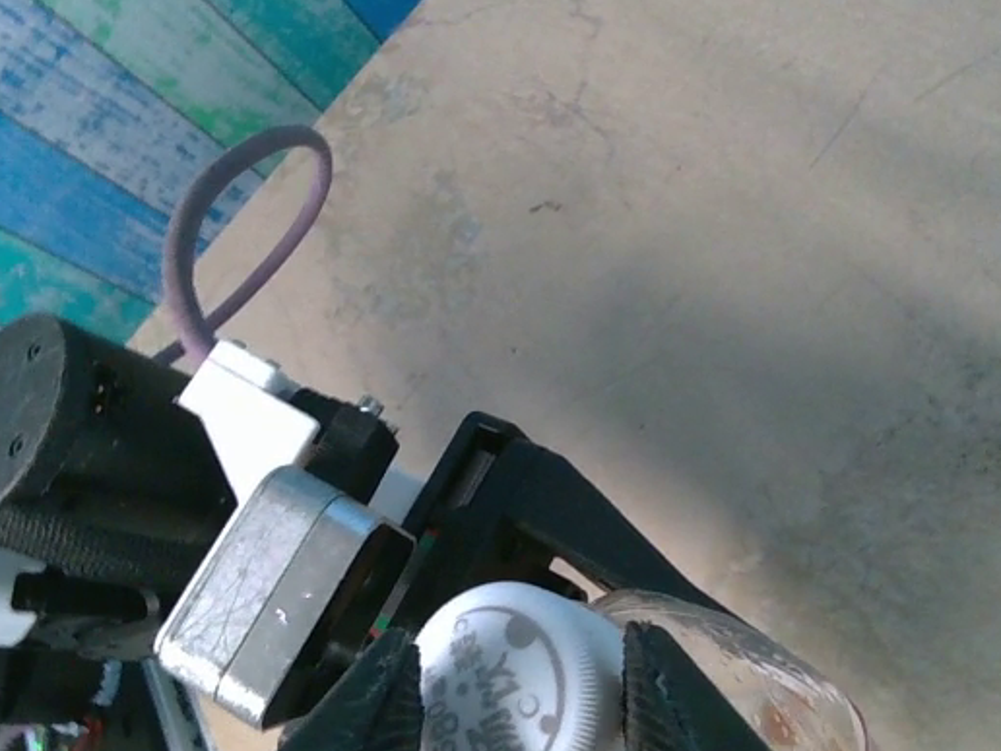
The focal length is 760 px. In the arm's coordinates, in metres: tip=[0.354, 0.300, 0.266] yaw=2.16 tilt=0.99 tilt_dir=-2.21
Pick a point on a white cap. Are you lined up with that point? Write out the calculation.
White cap: pixel (520, 662)
Going straight down, the gripper lands at: (522, 666)
Error right in the picture ≈ 0.000 m
Error up in the picture ≈ 0.000 m
Picture right, in the arm's axes = (cos(yaw), sin(yaw)) = (cos(2.16), sin(2.16)) = (-0.556, 0.831)
Picture up, in the arm's axes = (-sin(yaw), cos(yaw)) = (-0.831, -0.556)
Move = error right * picture right + error up * picture up = 0.000 * (-0.556, 0.831) + 0.000 * (-0.831, -0.556) = (0.000, 0.000) m
Goal = tip + move = (0.354, 0.300) + (0.000, 0.000) = (0.354, 0.300) m
Distance to move = sqrt(0.000^2 + 0.000^2) = 0.000 m
Lined up (within 0.02 m)? 0.000 < 0.02, so yes
